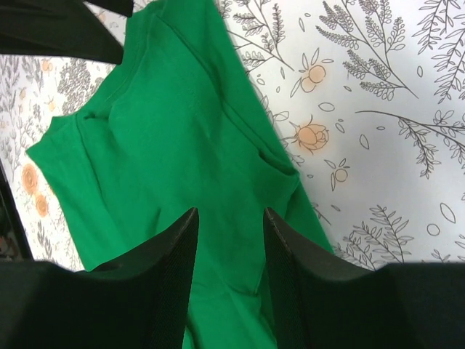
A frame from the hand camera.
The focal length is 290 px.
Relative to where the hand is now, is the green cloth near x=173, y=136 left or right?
Left
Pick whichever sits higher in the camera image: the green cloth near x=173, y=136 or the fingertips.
The green cloth near x=173, y=136
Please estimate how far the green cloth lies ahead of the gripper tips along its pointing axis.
6.4 cm
